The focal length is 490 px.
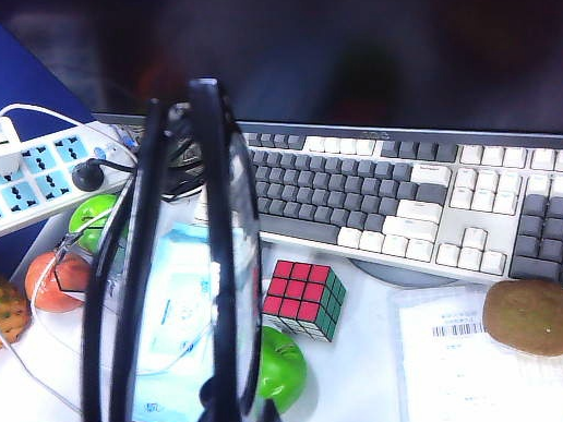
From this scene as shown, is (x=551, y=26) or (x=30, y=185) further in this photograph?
(x=30, y=185)

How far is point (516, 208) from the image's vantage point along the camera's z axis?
1.454ft

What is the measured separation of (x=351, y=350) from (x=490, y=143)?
242mm

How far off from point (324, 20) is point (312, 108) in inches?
3.53

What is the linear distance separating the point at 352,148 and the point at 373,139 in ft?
0.534

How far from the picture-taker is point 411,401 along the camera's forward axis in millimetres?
428

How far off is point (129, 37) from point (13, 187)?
1.154 ft

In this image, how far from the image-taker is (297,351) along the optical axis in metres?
0.458

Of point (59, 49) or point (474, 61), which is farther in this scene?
point (59, 49)

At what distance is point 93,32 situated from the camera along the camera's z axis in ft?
1.262

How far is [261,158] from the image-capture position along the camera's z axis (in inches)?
23.05

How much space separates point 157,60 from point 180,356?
0.285 metres

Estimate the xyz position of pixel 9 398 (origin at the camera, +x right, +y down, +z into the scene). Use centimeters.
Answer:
(-33.3, 23.0, 61.1)

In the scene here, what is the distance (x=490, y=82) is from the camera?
0.282 m

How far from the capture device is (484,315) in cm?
40.8

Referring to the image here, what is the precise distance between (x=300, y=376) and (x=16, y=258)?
50.4 cm

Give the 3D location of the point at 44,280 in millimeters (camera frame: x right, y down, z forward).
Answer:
(-278, 82, 588)

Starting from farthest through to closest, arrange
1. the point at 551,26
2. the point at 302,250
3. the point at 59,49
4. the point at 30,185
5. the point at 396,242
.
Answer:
the point at 30,185 → the point at 302,250 → the point at 396,242 → the point at 59,49 → the point at 551,26

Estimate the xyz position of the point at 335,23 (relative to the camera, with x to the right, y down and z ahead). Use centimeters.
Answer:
(3.1, -10.6, 28.3)

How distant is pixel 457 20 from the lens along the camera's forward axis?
0.251 metres

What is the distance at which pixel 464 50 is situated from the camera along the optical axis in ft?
0.877

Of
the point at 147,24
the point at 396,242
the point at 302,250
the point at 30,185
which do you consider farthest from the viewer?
the point at 30,185

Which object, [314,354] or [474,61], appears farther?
[314,354]
